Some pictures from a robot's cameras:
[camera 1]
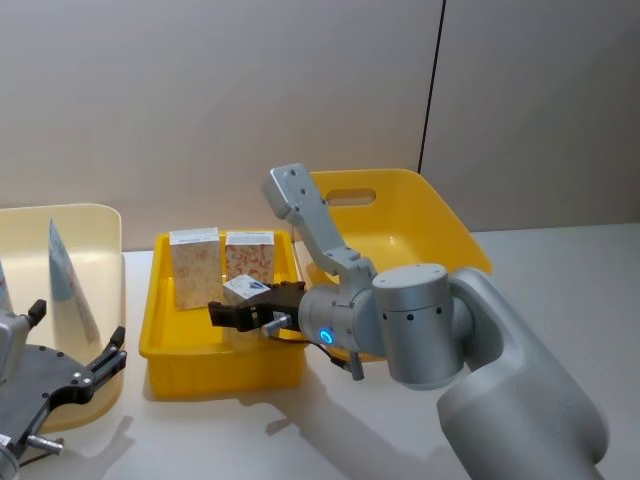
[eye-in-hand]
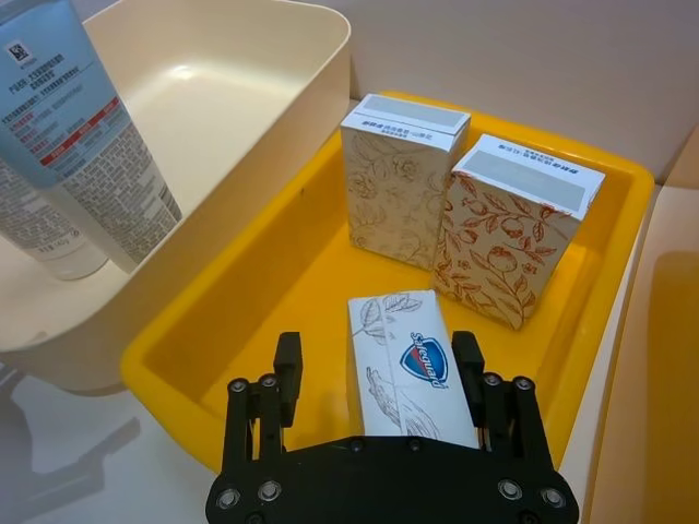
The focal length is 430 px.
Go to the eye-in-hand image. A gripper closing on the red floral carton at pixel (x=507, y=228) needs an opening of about 61 mm.
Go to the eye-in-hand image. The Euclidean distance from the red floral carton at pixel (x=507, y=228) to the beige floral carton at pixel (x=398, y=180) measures 66 mm.
